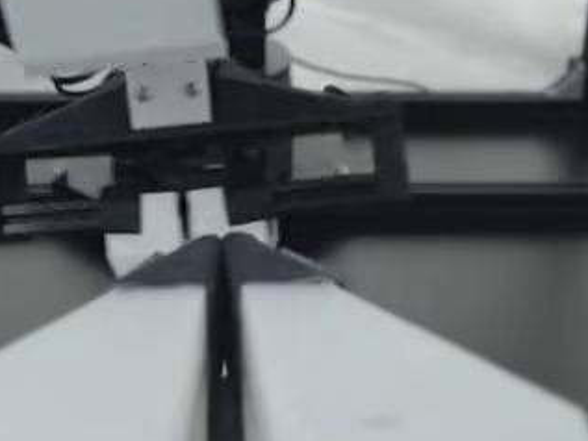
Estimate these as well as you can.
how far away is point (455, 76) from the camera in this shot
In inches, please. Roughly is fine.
39 in
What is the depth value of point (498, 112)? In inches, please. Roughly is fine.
36 in
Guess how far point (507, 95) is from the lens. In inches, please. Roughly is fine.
37 in
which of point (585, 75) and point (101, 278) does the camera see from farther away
point (585, 75)
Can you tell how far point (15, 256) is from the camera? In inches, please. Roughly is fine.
29 in
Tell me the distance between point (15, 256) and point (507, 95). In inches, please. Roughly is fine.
16 in
